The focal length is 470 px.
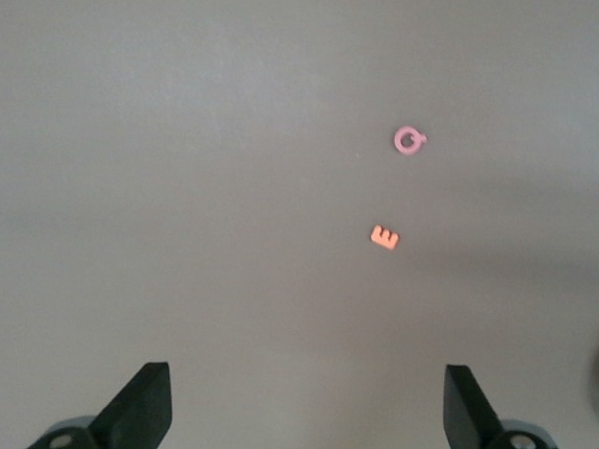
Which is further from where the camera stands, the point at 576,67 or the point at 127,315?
the point at 127,315

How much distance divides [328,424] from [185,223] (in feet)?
1.146

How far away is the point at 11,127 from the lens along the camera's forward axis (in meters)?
0.652

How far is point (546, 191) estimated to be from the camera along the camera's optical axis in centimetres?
55.8

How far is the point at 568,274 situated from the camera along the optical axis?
0.574 meters

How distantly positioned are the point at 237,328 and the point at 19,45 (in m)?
0.470

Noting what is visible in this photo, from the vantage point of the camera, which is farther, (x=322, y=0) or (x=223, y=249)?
(x=223, y=249)

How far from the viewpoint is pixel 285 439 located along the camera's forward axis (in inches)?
27.06

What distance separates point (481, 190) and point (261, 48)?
329 mm

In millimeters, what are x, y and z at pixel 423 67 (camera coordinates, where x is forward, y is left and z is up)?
(552, -151, 191)

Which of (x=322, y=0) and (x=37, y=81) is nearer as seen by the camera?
(x=322, y=0)

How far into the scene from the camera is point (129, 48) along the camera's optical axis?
605 mm

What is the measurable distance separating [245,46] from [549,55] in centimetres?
36.9

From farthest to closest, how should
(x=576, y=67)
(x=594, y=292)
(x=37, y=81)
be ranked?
(x=37, y=81) → (x=594, y=292) → (x=576, y=67)

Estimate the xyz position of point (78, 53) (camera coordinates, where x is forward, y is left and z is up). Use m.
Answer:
(0.616, 0.284, 0.221)

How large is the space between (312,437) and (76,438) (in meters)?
0.629

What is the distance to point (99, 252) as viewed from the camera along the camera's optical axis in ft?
2.202

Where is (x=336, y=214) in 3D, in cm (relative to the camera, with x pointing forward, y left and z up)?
(60.7, -4.9, 1.4)

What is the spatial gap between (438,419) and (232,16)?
604 mm

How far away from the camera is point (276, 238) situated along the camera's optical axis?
0.626 metres

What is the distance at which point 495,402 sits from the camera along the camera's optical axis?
62.6cm

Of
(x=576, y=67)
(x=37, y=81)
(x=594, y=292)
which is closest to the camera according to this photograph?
(x=576, y=67)

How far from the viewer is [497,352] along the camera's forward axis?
2.003 feet
